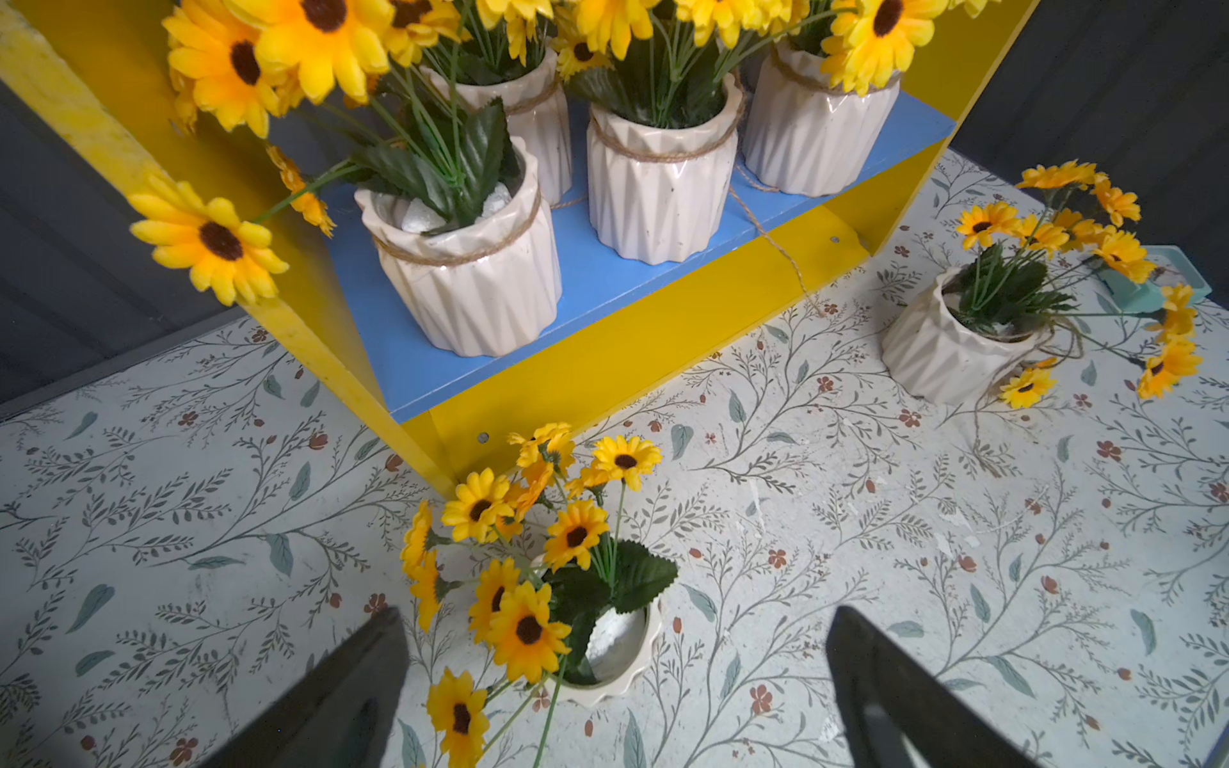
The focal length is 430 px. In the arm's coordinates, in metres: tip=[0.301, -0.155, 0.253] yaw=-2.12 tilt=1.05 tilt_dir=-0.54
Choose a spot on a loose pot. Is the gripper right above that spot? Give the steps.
Loose pot: at (602, 688)
Where the gripper would land: (617, 663)
Gap right in the image ≈ -0.008 m
Gap up in the image ≈ -0.011 m
Image right, in the arm's axes = (cos(yaw), sin(yaw)) = (cos(-2.12), sin(-2.12)) = (-0.522, -0.853)
Image up, in the arm's axes = (-sin(yaw), cos(yaw)) = (0.853, -0.522)
Move = gap right * image right + gap up * image up = -0.008 * (-0.522, -0.853) + (-0.011) * (0.853, -0.522) = (-0.005, 0.013) m
Goal = tip + move = (0.301, -0.155) + (-0.005, 0.013) = (0.296, -0.142) m
Length of the move = sqrt((-0.005)^2 + 0.013^2) = 0.014 m
Lined up (within 0.02 m)? 0.014 < 0.02, so yes
